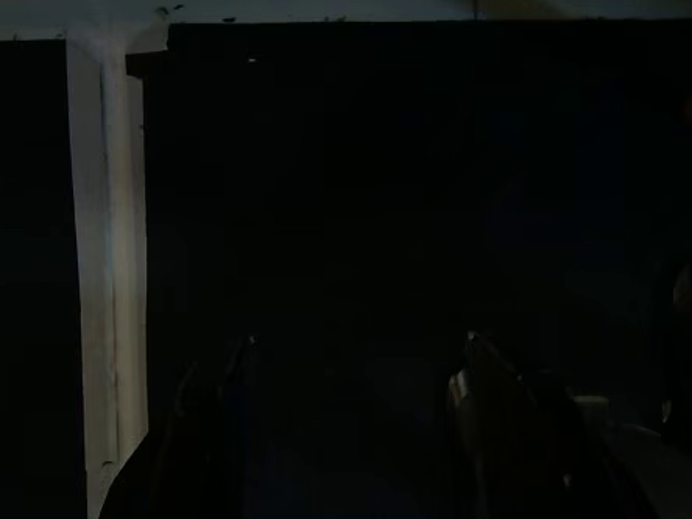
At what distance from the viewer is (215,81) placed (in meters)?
0.632

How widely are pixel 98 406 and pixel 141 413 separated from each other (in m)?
0.042

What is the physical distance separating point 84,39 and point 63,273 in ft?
0.762

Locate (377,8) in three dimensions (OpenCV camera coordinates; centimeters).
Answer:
(3.1, -24.9, 64.4)

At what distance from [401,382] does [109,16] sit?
0.464 metres

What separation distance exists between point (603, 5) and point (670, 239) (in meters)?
0.245

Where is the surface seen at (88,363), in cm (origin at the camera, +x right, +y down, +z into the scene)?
(-25.5, 10.4, 61.6)

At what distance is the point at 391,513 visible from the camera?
2.046ft

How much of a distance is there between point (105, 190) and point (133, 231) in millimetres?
48

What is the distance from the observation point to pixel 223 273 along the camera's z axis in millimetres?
625

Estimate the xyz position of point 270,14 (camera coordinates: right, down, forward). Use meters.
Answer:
(-0.076, -0.242, 0.637)

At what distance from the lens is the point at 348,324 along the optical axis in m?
0.629

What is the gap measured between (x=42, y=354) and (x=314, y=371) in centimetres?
26.9

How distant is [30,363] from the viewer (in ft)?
2.012

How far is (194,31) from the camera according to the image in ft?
2.076

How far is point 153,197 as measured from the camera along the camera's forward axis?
624 mm

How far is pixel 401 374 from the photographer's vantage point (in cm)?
62.9

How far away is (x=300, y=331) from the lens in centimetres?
62.6
